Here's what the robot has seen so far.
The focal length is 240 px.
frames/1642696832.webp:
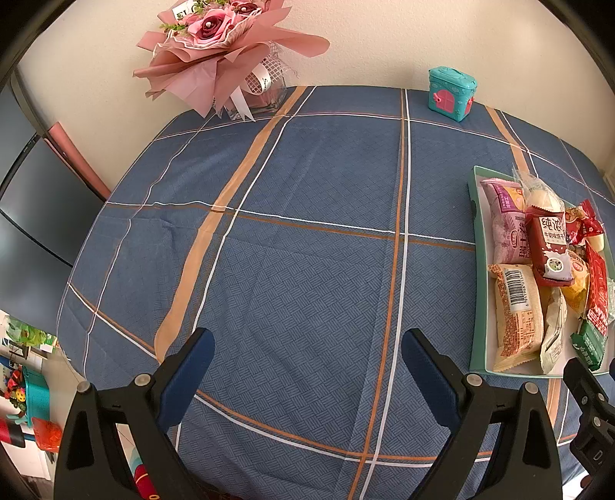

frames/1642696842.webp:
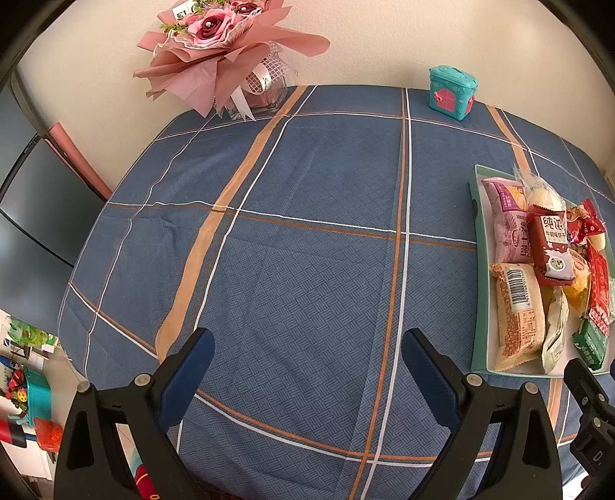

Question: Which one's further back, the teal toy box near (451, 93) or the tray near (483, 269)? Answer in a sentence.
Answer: Checking the teal toy box near (451, 93) against the tray near (483, 269), the farther from the camera turns out to be the teal toy box.

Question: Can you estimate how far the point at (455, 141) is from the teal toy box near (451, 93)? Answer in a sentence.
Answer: The segment joining the teal toy box near (451, 93) and the point at (455, 141) has a length of 0.104 m.

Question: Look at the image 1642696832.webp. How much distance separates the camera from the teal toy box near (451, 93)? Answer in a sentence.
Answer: Judging by eye, the teal toy box near (451, 93) is 0.259 m from the camera.

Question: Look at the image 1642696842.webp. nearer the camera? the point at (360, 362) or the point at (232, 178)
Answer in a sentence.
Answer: Of the point at (360, 362) and the point at (232, 178), nearest the camera position is the point at (360, 362).

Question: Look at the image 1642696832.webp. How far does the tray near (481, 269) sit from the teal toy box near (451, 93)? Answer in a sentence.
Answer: The vector from the teal toy box near (451, 93) to the tray near (481, 269) has a length of 0.316 m.

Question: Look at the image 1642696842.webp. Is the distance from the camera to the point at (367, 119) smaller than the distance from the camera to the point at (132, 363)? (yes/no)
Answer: No.

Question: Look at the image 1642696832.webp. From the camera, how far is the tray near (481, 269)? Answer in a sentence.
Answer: The estimated depth of the tray near (481, 269) from the camera is 0.176 m.

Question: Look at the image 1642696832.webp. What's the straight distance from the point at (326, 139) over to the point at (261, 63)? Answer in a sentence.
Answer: The point at (261, 63) lies at a distance from the point at (326, 139) of about 0.177 m.

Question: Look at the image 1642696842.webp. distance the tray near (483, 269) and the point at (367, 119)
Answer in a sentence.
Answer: The real-world distance between the tray near (483, 269) and the point at (367, 119) is approximately 0.287 m.

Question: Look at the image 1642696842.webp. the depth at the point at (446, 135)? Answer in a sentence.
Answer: Looking through the camera, the point at (446, 135) is about 0.277 m away.

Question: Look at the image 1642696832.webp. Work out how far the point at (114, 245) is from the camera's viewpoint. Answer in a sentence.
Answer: The distance from the camera to the point at (114, 245) is 0.323 m.

